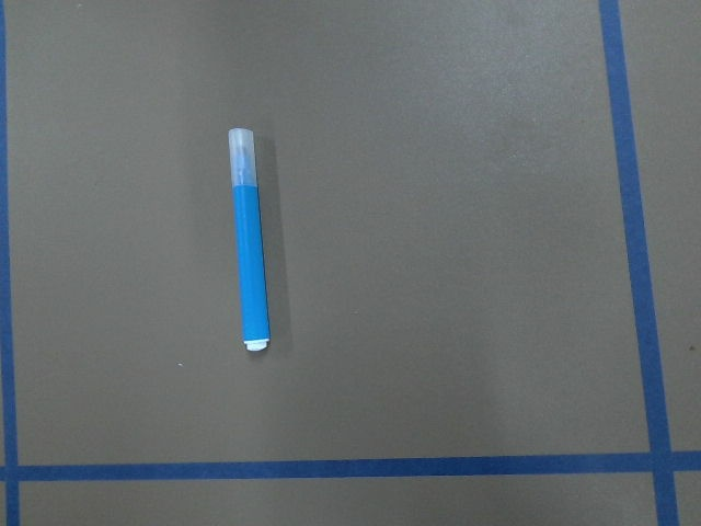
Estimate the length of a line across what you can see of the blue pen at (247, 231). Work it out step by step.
Actual span ≈ 13.5 cm
Edge pixels: (240, 128), (257, 350)
Apparent span = √((257 − 240)² + (350 − 128)²) = 223 px
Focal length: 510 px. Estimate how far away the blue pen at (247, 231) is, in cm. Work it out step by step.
Distance = focal length × actual span / apparent span = 510 × 13.5 / 223 = 30.9 cm
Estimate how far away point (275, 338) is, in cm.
30.6
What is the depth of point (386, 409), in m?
0.29
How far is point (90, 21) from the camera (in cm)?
34.8
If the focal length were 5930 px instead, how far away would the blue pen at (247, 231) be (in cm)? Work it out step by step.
Distance = focal length × actual span / apparent span = 5930 × 13.5 / 223 = 359.0 cm
